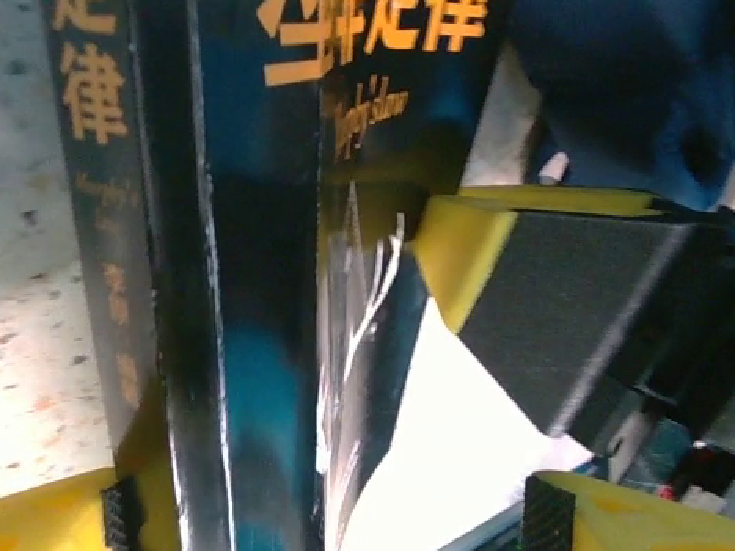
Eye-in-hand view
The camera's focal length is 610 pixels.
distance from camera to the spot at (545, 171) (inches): 10.4
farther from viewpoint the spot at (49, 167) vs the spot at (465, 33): spot at (465, 33)
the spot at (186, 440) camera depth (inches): 2.7
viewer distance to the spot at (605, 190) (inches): 7.7
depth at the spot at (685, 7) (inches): 6.7
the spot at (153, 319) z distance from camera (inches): 2.4
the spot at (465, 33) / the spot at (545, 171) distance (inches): 4.9
